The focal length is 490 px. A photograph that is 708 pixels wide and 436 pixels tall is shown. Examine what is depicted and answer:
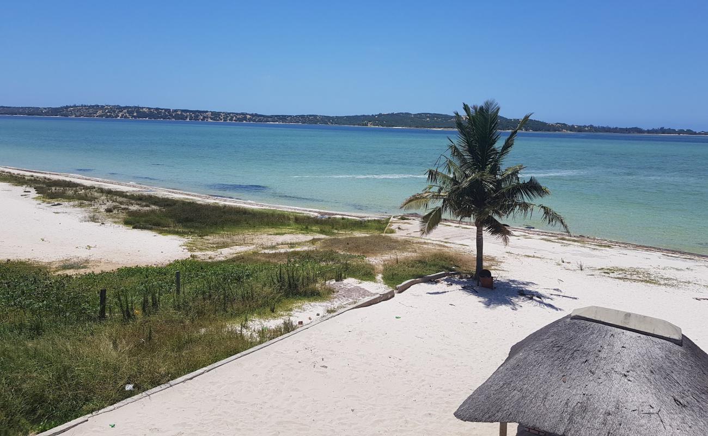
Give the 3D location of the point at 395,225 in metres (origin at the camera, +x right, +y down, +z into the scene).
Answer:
(2.54, 0.49, 30.44)

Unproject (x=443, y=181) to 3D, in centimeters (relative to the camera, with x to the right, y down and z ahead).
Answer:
(311, -128, 1712)

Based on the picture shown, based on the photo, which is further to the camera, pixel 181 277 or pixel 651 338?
pixel 181 277

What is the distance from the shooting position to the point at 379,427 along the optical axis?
7992 millimetres

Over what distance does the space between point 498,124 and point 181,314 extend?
1174 centimetres

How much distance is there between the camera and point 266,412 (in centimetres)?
820

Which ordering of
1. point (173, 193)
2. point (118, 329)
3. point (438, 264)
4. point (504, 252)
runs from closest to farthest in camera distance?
1. point (118, 329)
2. point (438, 264)
3. point (504, 252)
4. point (173, 193)

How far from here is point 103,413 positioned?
777 cm

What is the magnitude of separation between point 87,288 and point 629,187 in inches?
2089

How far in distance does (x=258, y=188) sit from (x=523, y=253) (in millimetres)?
31630

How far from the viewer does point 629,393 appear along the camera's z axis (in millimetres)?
6336

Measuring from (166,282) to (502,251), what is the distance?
15690mm

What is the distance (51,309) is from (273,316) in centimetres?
519

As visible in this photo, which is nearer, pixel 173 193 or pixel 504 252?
pixel 504 252

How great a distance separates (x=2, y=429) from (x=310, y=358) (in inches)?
205

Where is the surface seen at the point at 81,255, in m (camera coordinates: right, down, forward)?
(-10.85, 1.49, 19.66)

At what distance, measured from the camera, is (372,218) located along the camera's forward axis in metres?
34.1

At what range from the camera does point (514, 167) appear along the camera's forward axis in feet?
54.5

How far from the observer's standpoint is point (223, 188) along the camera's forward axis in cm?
4884

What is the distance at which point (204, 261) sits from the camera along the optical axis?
62.2ft

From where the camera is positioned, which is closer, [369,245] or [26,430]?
[26,430]

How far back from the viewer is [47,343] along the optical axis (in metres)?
9.33

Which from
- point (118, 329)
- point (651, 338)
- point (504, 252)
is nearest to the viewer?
point (651, 338)
